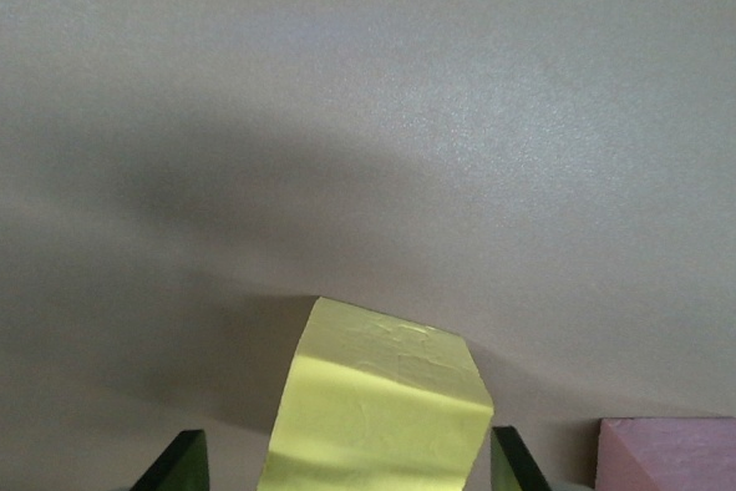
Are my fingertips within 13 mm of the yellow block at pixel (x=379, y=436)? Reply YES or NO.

NO

